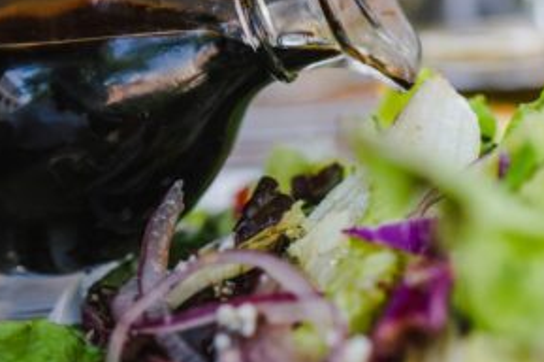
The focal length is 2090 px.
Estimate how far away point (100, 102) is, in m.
0.517
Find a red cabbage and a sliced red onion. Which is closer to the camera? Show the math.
Red cabbage: at (415, 306), depth ≈ 43.1 cm
Sliced red onion: at (206, 264), depth ≈ 48.0 cm
Depths: 43.1 < 48.0
Closer: red cabbage
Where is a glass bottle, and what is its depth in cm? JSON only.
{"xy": [104, 82], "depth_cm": 51.6}
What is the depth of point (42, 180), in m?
0.522
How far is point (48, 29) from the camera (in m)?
0.517
